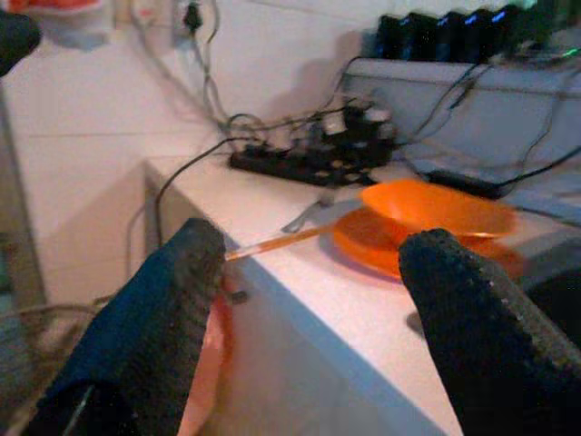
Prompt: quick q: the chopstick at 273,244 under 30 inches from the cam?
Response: yes

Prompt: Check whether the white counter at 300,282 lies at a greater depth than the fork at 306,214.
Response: no

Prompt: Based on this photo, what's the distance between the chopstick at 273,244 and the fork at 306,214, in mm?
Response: 122 millimeters

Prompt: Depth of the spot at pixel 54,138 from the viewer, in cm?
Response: 69.8 centimeters

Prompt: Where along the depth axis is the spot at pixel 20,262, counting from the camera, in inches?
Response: 30.5 inches

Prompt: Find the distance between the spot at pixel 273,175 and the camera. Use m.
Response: 0.742 meters

